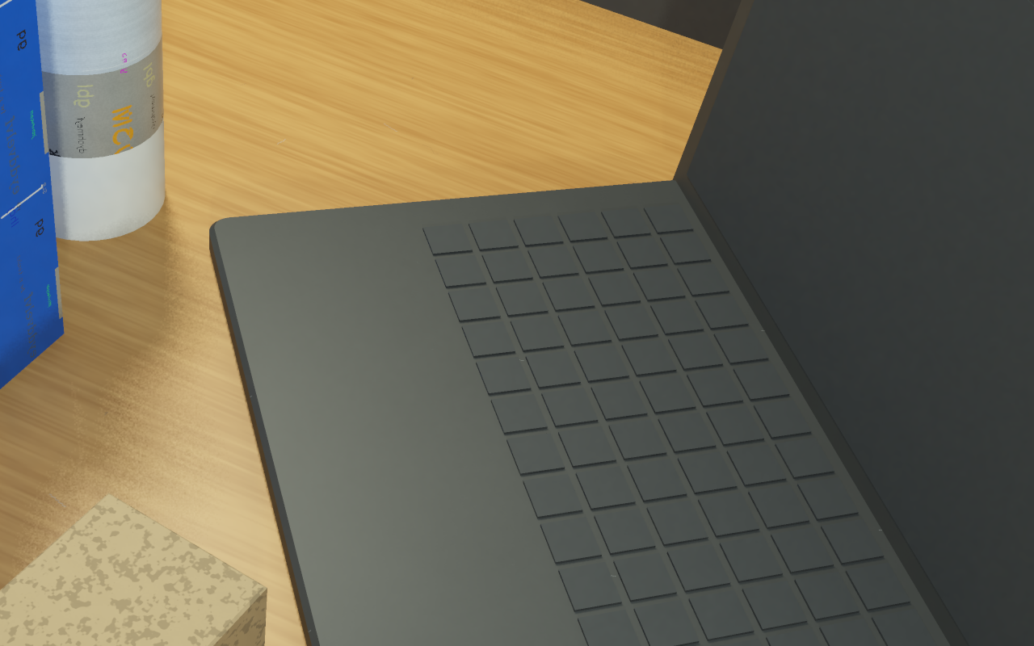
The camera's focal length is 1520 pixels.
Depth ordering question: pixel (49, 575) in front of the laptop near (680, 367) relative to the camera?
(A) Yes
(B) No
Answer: (A) Yes
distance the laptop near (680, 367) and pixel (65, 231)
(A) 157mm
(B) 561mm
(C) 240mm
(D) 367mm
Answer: (C) 240mm
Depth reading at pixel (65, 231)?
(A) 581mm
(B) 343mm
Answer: (A) 581mm
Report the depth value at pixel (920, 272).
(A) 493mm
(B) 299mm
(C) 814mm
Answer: (A) 493mm
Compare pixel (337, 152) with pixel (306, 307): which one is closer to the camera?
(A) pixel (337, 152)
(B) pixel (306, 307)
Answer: (B) pixel (306, 307)
